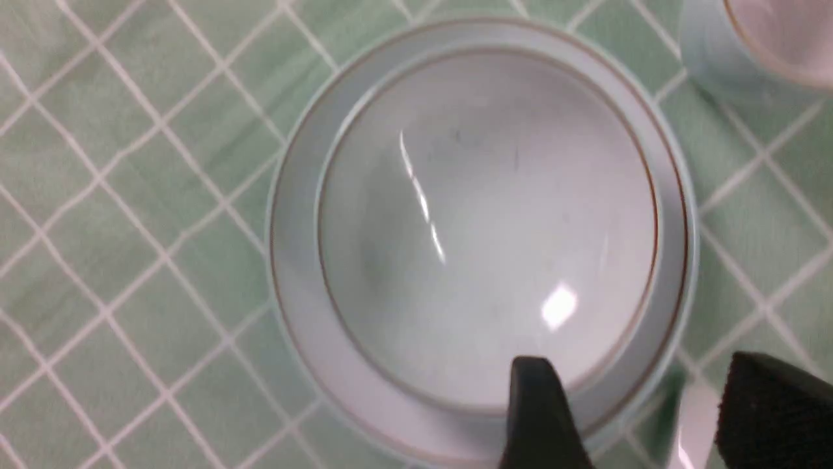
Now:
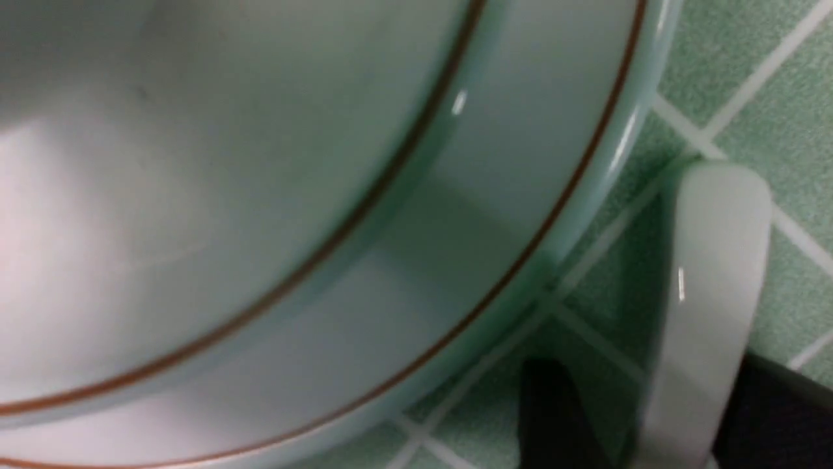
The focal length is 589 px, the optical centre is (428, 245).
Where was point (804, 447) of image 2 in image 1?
on the gripper
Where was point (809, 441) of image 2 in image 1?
on the gripper
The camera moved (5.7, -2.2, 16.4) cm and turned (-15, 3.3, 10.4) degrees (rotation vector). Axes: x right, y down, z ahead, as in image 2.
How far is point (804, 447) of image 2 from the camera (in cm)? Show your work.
Same point in image 1: it moves with the camera, so can't triangulate
Depth ~ 8.7 cm
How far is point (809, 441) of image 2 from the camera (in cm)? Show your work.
Same point in image 1: it moves with the camera, so can't triangulate
Depth ~ 8.5 cm
